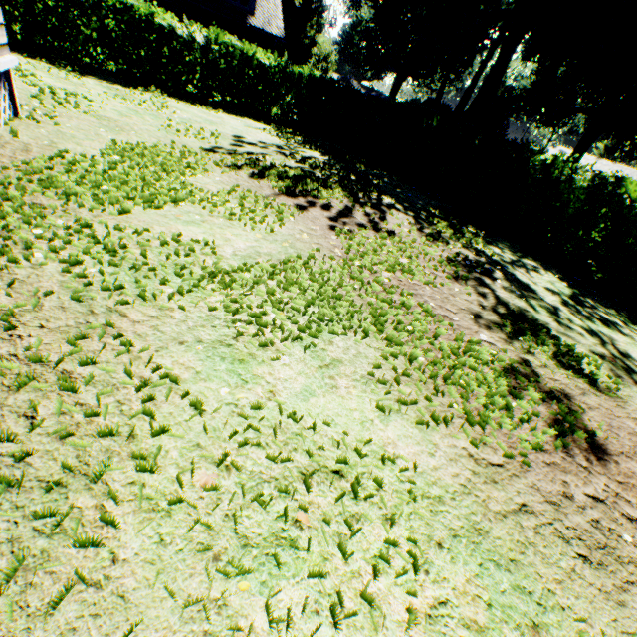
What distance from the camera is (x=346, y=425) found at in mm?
2529

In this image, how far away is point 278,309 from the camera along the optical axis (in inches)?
133

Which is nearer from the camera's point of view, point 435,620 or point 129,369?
point 435,620

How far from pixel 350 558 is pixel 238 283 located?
267cm

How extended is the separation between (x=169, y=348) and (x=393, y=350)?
208cm

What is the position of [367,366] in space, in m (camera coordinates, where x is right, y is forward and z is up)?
(0.48, 3.13, -0.47)

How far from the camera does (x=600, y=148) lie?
65188 mm

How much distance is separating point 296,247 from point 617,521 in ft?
14.3

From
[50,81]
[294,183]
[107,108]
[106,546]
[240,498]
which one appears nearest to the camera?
[106,546]

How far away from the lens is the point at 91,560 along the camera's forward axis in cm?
147

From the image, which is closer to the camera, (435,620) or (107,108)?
(435,620)

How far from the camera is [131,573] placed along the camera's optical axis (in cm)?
148

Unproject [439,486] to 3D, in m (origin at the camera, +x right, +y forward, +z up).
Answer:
(0.88, 2.31, -1.22)

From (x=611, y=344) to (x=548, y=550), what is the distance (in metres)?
4.55

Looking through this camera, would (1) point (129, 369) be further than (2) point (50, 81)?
No

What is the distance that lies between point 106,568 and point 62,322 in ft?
5.93

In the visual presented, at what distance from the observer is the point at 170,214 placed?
443cm

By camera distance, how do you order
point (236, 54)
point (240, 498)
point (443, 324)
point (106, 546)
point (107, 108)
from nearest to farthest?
point (106, 546) < point (240, 498) < point (443, 324) < point (107, 108) < point (236, 54)

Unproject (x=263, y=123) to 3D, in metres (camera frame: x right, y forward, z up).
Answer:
(-2.26, 13.02, 7.95)

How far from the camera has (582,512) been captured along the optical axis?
96.1 inches

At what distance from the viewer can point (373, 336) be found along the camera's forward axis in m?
3.35

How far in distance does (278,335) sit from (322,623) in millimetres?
2106

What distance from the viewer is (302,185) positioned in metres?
7.44
